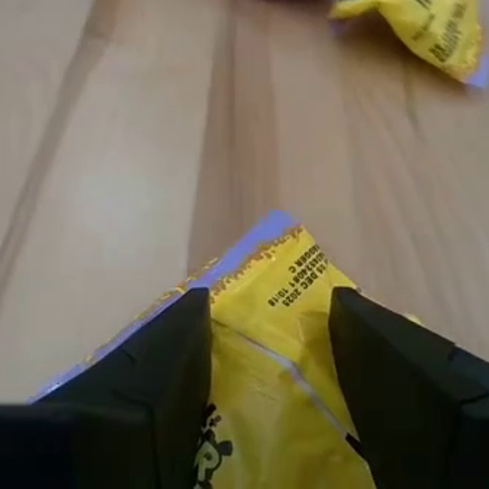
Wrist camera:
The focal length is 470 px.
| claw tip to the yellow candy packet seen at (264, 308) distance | 0.8 centimetres |
